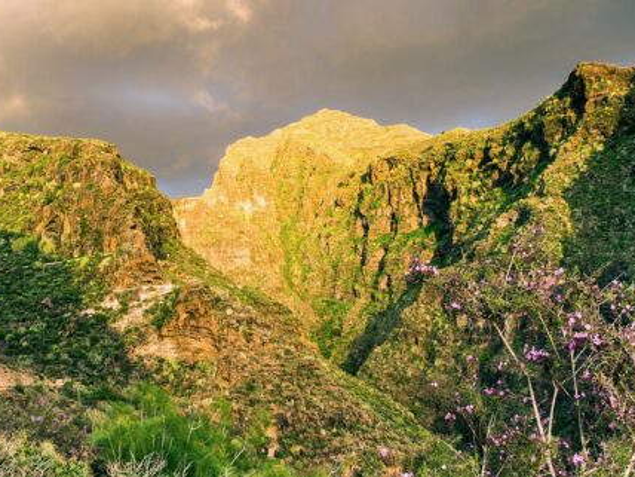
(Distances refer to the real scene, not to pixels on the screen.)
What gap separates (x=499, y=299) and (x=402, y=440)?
216 feet

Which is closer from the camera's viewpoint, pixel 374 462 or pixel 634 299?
pixel 634 299

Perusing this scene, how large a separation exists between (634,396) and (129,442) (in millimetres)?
9747

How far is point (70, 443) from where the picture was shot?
16.8m

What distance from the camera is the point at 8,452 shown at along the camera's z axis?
27.9 ft

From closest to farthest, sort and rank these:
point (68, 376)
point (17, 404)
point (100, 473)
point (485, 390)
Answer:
point (100, 473) → point (485, 390) → point (17, 404) → point (68, 376)

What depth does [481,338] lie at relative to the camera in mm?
18074

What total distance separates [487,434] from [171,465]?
20.8ft

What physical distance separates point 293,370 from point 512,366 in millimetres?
65350

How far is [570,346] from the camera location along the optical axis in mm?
12470

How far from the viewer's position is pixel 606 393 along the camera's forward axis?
12.5 m

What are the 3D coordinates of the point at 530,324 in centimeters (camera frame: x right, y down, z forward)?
(472, 194, 1367)

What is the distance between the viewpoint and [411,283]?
46.3ft

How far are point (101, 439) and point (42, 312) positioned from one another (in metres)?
69.3

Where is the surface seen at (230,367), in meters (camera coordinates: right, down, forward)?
(-11.42, 16.61, 73.42)

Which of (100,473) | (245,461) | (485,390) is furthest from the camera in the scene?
(245,461)

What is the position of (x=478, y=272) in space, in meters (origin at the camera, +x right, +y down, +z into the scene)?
(3.38, 0.73, 12.86)

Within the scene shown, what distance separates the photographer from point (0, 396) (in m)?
40.6

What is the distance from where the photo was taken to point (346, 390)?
264 feet

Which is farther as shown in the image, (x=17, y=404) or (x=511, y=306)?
(x=17, y=404)

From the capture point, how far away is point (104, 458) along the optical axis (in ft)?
37.3

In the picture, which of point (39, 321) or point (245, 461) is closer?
point (245, 461)

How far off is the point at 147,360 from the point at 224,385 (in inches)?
399
